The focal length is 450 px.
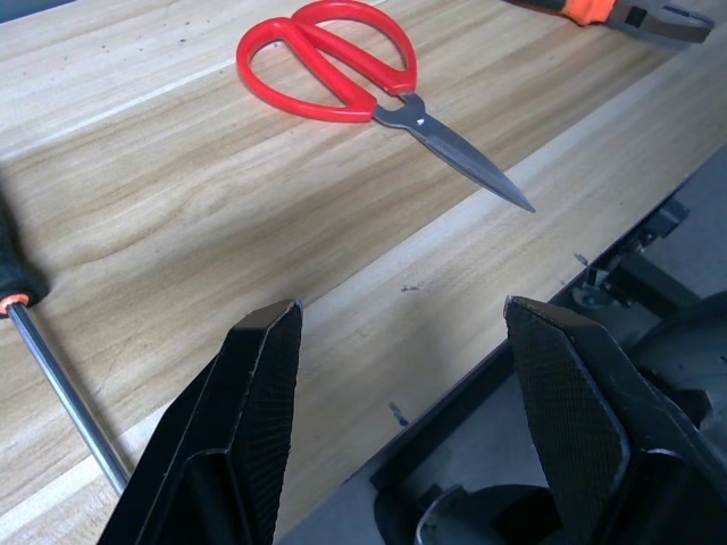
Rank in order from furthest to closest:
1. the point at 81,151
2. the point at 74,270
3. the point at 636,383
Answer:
the point at 81,151, the point at 74,270, the point at 636,383

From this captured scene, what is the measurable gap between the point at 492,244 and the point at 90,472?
0.525ft

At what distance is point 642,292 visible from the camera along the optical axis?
80.3cm

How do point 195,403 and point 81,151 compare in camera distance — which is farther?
point 81,151

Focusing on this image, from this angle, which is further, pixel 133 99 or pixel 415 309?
pixel 133 99

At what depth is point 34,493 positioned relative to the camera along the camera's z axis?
128 mm

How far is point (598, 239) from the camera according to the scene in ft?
0.627

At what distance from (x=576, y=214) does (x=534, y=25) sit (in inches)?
5.61

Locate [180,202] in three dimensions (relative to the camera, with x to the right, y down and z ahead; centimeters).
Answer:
(-7.5, -2.9, 18.3)

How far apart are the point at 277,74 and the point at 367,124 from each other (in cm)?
5.7

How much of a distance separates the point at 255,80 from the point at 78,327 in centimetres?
13.6

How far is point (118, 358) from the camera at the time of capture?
0.489 ft

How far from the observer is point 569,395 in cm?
7.2

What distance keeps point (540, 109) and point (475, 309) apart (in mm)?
122

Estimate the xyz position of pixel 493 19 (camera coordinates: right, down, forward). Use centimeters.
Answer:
(7.8, -15.3, 26.5)

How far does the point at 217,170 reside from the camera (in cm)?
19.2

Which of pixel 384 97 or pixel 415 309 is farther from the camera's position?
pixel 384 97

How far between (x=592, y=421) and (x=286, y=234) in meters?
0.135

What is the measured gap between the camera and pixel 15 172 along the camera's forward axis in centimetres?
18.8

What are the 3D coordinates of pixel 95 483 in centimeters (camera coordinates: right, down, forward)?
(-7.8, 6.2, 13.0)

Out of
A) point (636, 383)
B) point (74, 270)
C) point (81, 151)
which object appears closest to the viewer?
point (636, 383)

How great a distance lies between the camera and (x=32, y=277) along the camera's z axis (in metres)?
0.162

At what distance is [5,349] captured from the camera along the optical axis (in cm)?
14.8
